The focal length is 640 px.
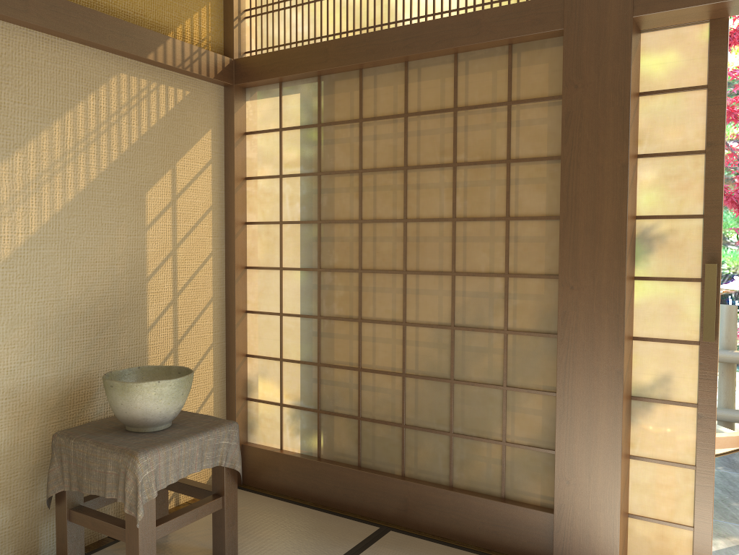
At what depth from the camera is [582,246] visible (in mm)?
2558

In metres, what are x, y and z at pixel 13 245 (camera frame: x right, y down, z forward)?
(-1.43, -0.13, 2.57)

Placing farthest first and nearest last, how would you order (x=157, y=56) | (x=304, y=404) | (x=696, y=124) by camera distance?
(x=304, y=404) > (x=157, y=56) > (x=696, y=124)

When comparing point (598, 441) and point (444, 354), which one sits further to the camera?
point (444, 354)

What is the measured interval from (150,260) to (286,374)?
0.94 m

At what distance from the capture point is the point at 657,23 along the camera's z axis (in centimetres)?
250

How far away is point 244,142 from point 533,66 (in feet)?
5.39

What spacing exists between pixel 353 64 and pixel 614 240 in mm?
1483

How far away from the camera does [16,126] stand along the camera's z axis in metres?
2.56

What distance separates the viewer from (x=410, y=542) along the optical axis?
2.92m

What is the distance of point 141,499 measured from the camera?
2303 mm

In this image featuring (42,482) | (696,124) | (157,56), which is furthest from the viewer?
(157,56)

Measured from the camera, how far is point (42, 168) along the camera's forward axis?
266cm

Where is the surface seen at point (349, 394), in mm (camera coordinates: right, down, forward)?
(-102, 603, 3290)

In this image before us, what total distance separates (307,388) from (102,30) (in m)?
1.97

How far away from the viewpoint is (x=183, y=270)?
10.9 feet

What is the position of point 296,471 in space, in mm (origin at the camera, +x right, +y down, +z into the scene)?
(-389, 1039, 3430)

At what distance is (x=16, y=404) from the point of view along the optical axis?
8.53ft

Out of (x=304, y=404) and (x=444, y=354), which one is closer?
(x=444, y=354)

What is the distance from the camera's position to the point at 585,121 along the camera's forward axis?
2.53 metres

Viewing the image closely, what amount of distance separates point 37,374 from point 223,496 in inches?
36.5

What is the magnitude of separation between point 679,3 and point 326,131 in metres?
1.68
